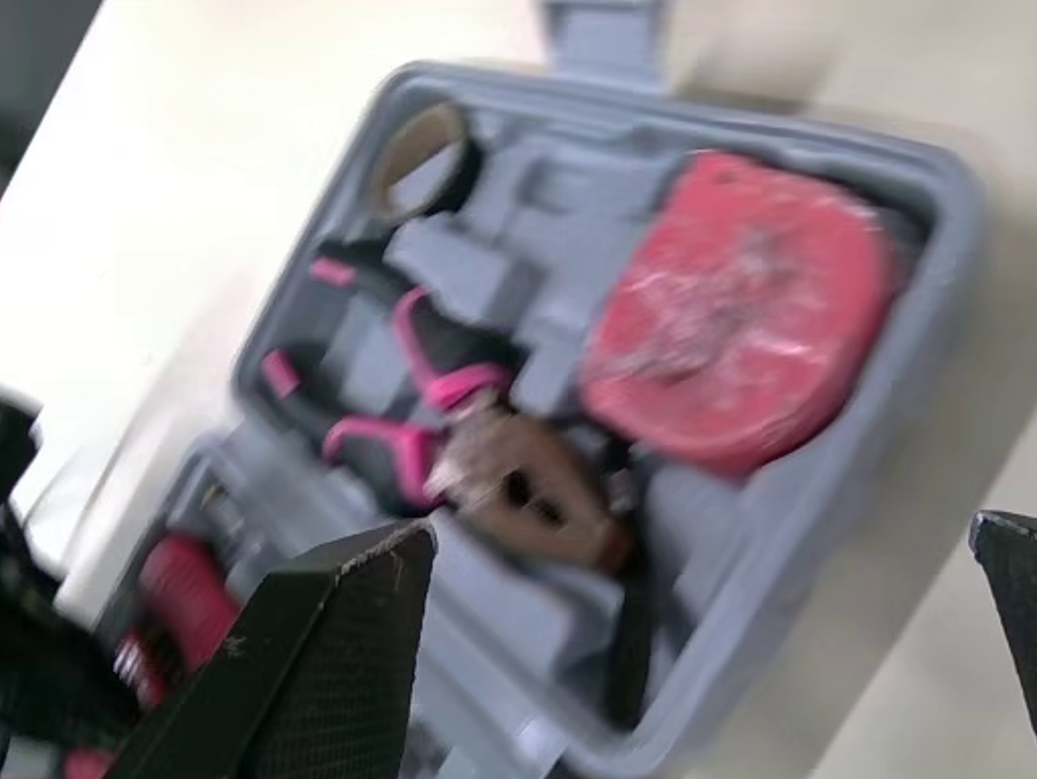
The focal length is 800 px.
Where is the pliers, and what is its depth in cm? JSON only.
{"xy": [500, 468], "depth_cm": 17.8}
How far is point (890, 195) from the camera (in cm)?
13.7
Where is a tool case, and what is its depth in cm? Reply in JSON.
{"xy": [955, 205], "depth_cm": 12.8}
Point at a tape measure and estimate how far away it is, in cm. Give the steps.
Location: (744, 316)
Endpoints: (673, 459), (810, 176)
Apparent span = sqrt((810 - 673)^2 + (459 - 176)^2) = 314 px
Actual span ≈ 5.8 cm
Depth = focal length * actual span / apparent span = 800 * 5.8 / 314 = 14.8 cm
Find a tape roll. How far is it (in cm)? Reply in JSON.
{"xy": [421, 162], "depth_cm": 24.5}
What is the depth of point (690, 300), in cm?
15.8
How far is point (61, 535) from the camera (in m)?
0.385
